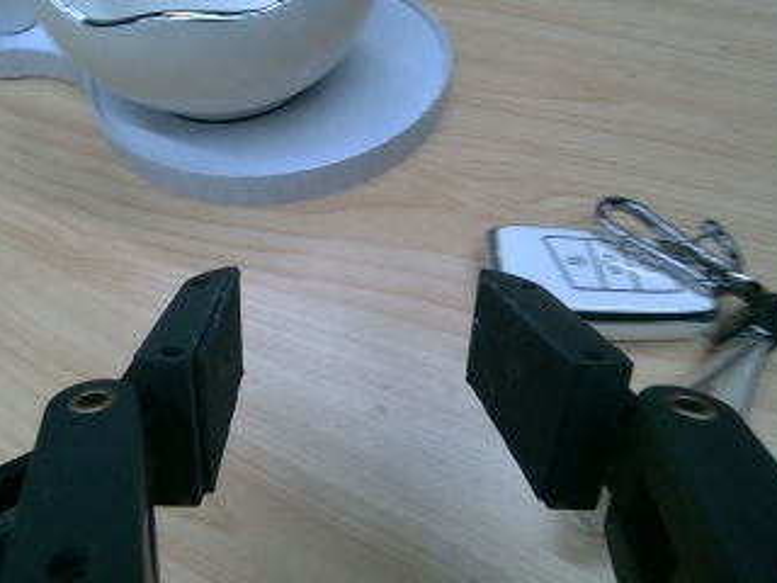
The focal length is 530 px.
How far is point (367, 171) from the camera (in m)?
0.21
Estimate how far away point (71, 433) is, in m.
0.06
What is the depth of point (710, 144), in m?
0.22
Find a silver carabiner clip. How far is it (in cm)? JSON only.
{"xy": [673, 251], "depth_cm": 16.8}
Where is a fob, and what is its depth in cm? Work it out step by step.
Location: (632, 300)
Edge pixels: (498, 228), (693, 336)
Size in pixels = √((693 − 498)² + (336 − 228)²) = 223 px
Physical size ≈ 6.7 cm
Distance = focal length × physical size ÷ size in pixels = 530 × 6.7 ÷ 223 = 15.9 cm
